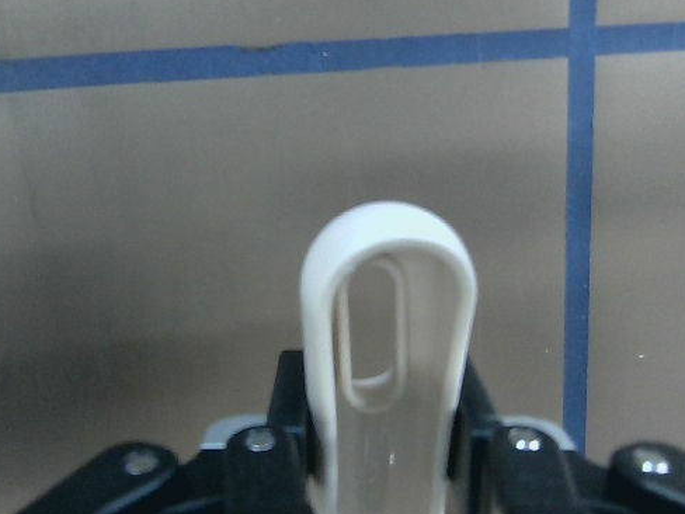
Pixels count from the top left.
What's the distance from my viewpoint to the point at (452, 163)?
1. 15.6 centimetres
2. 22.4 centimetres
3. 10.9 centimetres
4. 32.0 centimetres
2
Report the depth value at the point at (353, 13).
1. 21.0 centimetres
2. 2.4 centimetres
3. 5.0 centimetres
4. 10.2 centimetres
1
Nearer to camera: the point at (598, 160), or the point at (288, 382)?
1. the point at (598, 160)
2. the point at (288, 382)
2
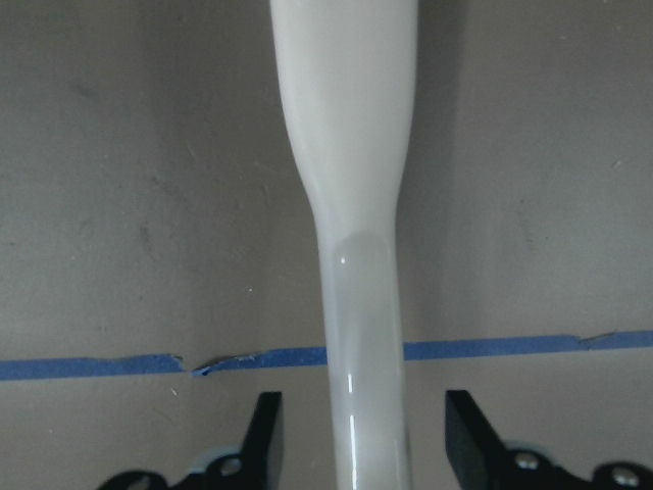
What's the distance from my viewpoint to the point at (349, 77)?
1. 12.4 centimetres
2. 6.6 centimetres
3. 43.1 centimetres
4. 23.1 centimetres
1
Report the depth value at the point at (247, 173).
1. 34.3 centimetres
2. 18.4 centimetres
2
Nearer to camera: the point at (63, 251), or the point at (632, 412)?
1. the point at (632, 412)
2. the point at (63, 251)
2
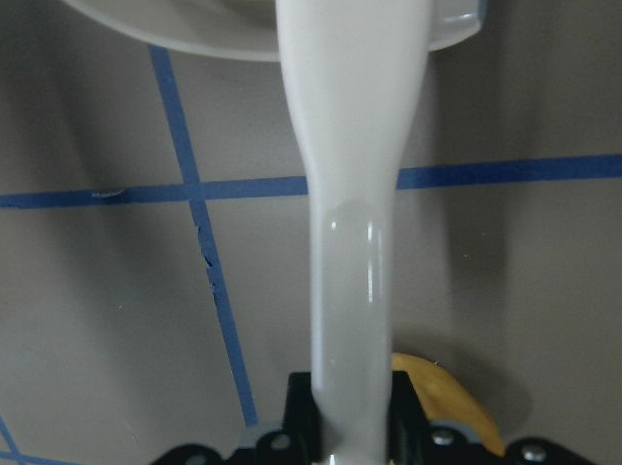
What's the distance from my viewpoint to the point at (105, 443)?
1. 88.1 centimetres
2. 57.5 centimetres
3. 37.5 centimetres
3
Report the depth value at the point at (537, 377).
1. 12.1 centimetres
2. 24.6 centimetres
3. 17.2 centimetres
2
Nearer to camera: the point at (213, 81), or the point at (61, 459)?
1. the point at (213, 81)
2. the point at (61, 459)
1
